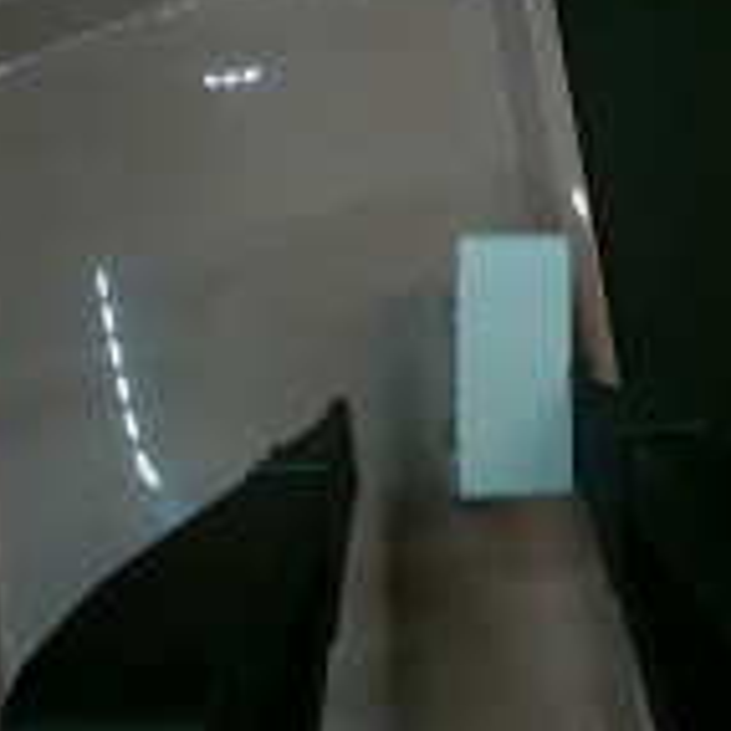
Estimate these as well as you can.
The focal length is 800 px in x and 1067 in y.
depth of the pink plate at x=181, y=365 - 16.2 centimetres.
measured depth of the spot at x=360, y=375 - 16.0 centimetres.
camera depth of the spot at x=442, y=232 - 15.9 centimetres.
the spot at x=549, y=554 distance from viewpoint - 15.8 centimetres.
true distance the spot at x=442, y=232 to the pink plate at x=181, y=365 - 5.5 centimetres.
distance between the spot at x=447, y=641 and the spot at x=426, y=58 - 8.7 centimetres.
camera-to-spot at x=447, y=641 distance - 15.8 centimetres.
